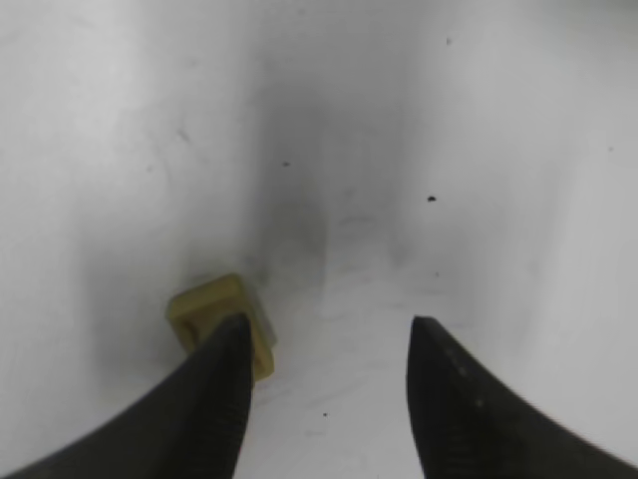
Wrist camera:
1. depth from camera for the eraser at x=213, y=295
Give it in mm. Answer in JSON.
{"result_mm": 149}
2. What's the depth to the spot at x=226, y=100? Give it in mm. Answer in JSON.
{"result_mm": 136}
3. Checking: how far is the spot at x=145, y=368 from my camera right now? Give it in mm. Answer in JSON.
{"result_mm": 162}
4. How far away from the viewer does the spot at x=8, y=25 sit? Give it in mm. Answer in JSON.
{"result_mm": 121}
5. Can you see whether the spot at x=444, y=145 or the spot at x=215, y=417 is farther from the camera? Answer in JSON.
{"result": "spot at x=444, y=145"}
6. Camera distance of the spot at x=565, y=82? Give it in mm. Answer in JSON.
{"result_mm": 152}
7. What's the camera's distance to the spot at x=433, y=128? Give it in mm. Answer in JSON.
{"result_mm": 150}
